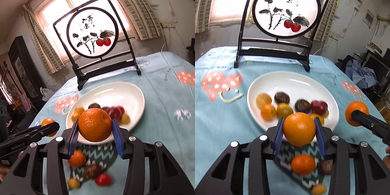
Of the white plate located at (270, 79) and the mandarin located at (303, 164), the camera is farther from the white plate.
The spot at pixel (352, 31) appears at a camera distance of 99.5cm.
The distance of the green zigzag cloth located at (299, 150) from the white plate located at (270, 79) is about 23.0cm.
